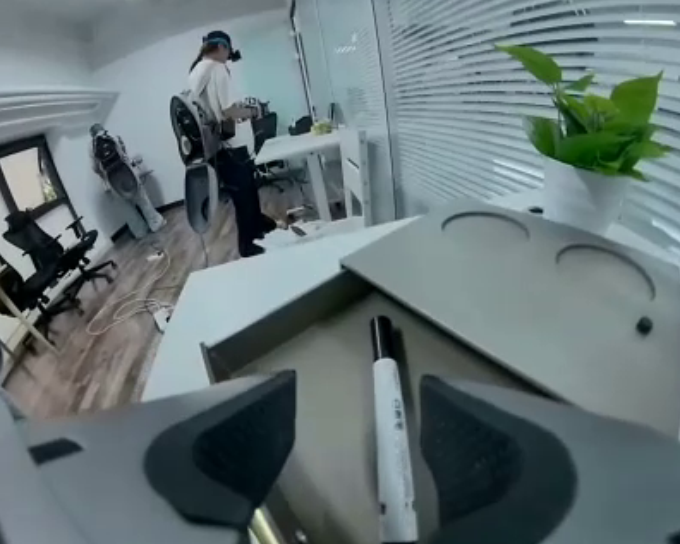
Q1. If you measured straight from pixel x=158, y=296 to pixel x=588, y=304 with a ruler, what would you get? (in m) Format: JSON
A1. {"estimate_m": 2.285}

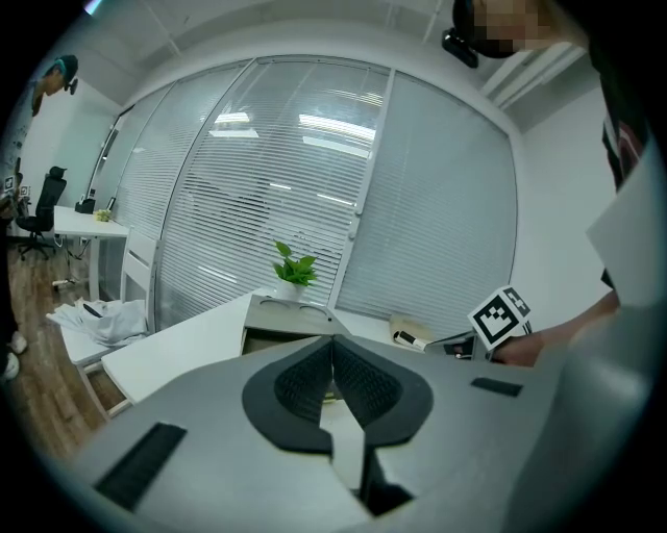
Q2. If you measured straight from pixel x=243, y=177 to pixel x=261, y=198 with a ruler, what would you get? (in m) Format: JSON
A2. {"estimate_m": 0.165}

